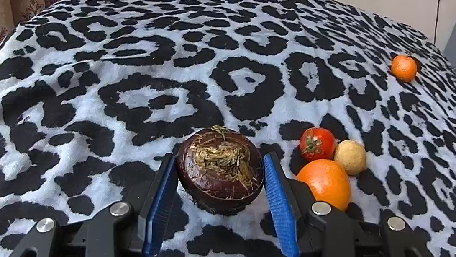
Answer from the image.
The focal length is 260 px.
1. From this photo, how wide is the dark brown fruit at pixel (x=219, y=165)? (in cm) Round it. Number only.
4
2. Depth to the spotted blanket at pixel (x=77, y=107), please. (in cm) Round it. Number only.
18
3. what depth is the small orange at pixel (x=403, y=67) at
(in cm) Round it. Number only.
28
